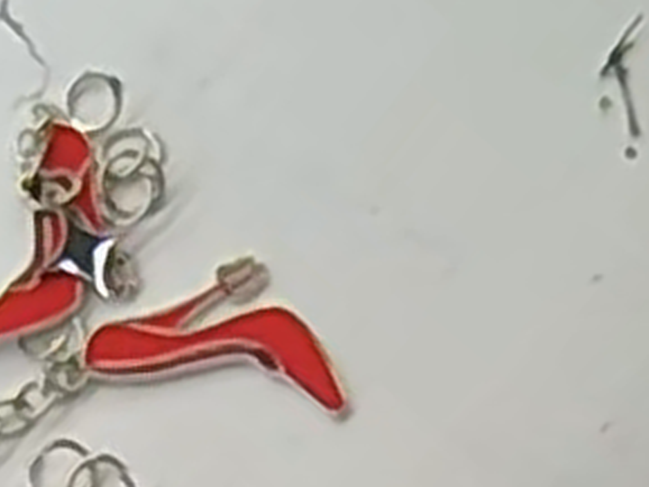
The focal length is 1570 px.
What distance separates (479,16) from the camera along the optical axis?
0.313m

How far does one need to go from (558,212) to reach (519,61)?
0.104 ft

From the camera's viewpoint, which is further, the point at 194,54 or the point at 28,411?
the point at 194,54

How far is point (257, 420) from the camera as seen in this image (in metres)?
0.278

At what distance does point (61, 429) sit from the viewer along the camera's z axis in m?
0.275

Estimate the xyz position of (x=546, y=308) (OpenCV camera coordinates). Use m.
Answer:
(0.041, 0.012, 0.292)

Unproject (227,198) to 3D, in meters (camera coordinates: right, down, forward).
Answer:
(-0.018, -0.008, 0.295)

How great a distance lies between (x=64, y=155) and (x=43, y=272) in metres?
0.025

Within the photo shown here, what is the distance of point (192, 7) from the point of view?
310mm

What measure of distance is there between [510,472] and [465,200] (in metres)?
0.053

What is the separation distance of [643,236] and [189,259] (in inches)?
3.31

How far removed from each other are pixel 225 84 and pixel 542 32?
0.204ft

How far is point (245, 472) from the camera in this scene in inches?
10.82

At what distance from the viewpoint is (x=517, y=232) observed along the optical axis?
297mm

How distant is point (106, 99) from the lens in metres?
0.298

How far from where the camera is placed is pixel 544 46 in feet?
1.019

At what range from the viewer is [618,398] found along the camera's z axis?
11.22 inches

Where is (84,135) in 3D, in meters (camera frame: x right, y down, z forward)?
(-0.045, -0.020, 0.296)
